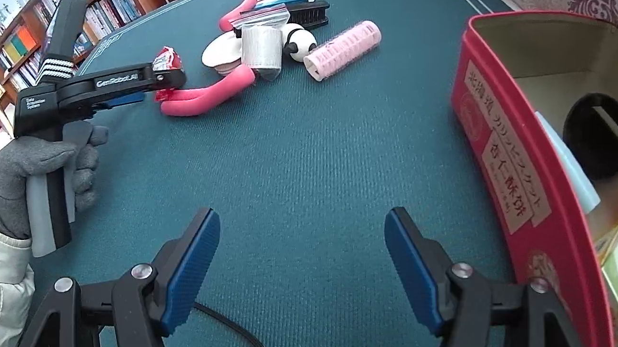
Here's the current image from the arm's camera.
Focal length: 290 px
**Question:** How much is the width of the pale pink hair curler at pixel [343, 45]? Measure in millimetres. Digits only.
**Answer:** 26

**Question:** Estimate the true distance between the red tin at pixel [497, 145] and the pale pink hair curler at pixel [343, 45]. Measure in millimetres. Digits only.
**Answer:** 152

**Question:** Estimate how far from the lens the red tin at pixel [497, 145] is. Measure in millimetres. Digits only.
**Answer:** 121

